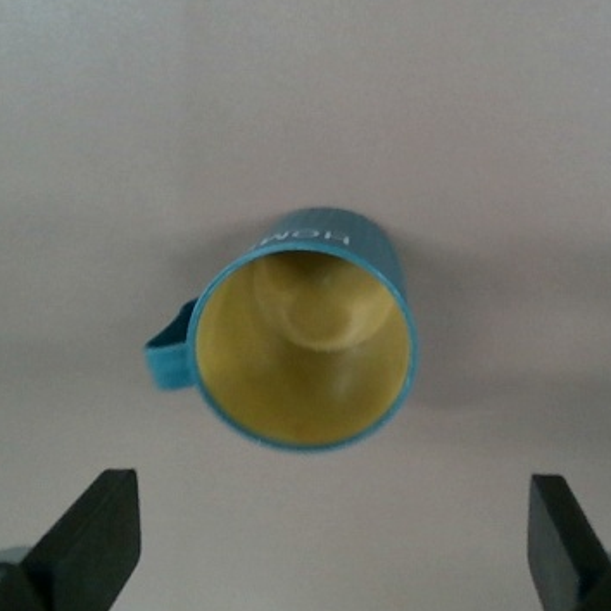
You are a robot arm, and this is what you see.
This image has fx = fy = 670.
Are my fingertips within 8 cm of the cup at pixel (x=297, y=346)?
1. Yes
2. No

2.

